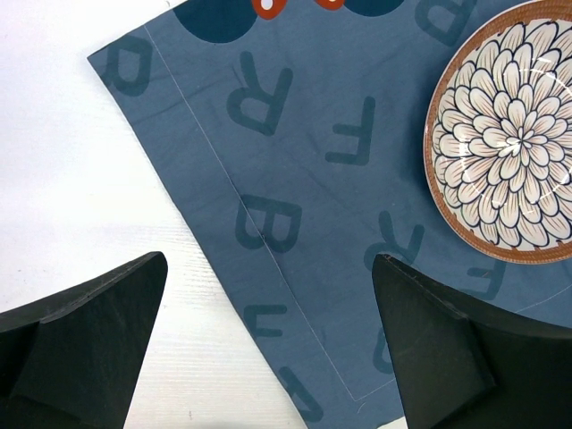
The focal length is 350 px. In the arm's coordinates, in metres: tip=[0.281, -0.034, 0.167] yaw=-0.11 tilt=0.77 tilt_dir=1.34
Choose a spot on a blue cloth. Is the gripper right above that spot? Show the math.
Blue cloth: pixel (279, 127)
Going straight down, the gripper lands at: (257, 219)
Error right in the picture ≈ 0.018 m
Error up in the picture ≈ 0.075 m
Picture right, in the arm's axes = (cos(yaw), sin(yaw)) = (cos(-0.11), sin(-0.11)) = (0.994, -0.110)
Picture up, in the arm's axes = (-sin(yaw), cos(yaw)) = (0.110, 0.994)
Move = error right · picture right + error up · picture up = 0.018 · (0.994, -0.110) + 0.075 · (0.110, 0.994) = (0.026, 0.073) m
Goal = tip + move = (0.281, -0.034) + (0.026, 0.073) = (0.307, 0.039) m
Distance to move = √(0.026² + 0.073²) = 0.077 m
Lined up (within 0.02 m)? 0.077 ≥ 0.02, so no
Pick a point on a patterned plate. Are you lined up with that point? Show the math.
Patterned plate: pixel (497, 147)
Going straight down, the gripper lands at: (257, 219)
Error right in the picture ≈ 0.206 m
Error up in the picture ≈ 0.061 m
Picture right, in the arm's axes = (cos(yaw), sin(yaw)) = (cos(-0.11), sin(-0.11)) = (0.994, -0.110)
Picture up, in the arm's axes = (-sin(yaw), cos(yaw)) = (0.110, 0.994)
Move = error right · picture right + error up · picture up = 0.206 · (0.994, -0.110) + 0.061 · (0.110, 0.994) = (0.211, 0.038) m
Goal = tip + move = (0.281, -0.034) + (0.211, 0.038) = (0.492, 0.004) m
Distance to move = √(0.211² + 0.038²) = 0.214 m
Lined up (within 0.02 m)? 0.214 ≥ 0.02, so no
